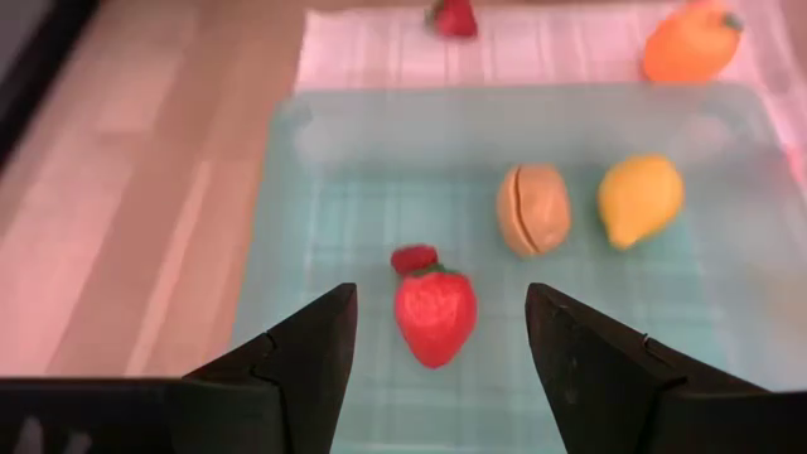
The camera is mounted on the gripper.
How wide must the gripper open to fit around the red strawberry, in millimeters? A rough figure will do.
40

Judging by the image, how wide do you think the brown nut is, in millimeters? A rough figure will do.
39

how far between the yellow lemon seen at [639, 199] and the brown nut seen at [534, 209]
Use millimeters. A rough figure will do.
58

